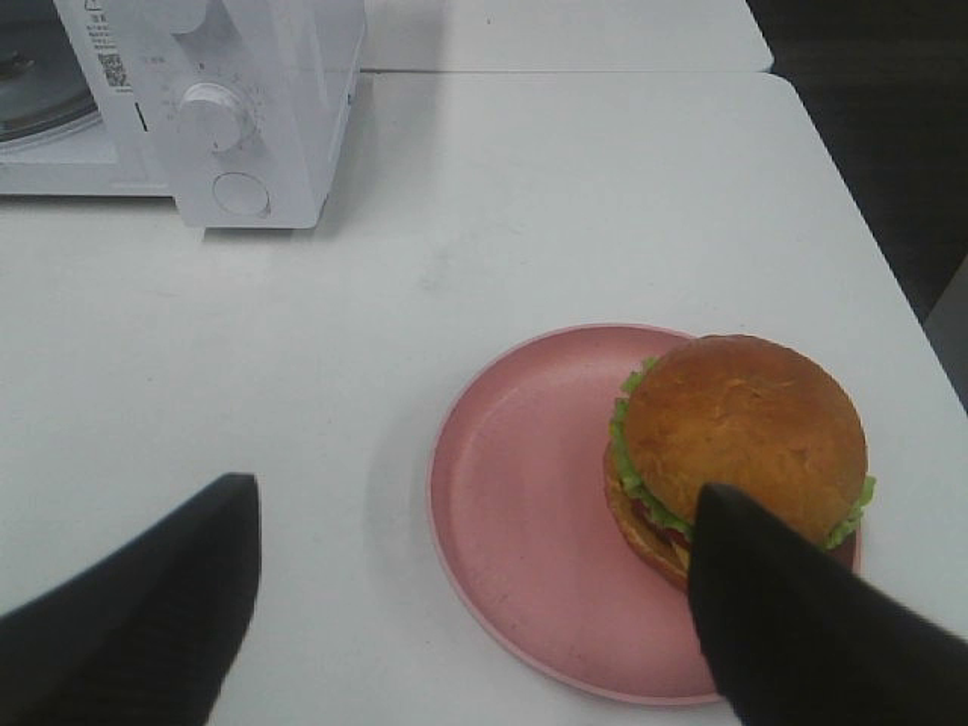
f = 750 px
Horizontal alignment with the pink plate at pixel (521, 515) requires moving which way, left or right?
right
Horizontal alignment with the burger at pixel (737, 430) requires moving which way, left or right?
right
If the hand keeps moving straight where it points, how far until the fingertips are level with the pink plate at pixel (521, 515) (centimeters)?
about 22.6 cm
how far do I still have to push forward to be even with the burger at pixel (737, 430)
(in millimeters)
about 170 mm
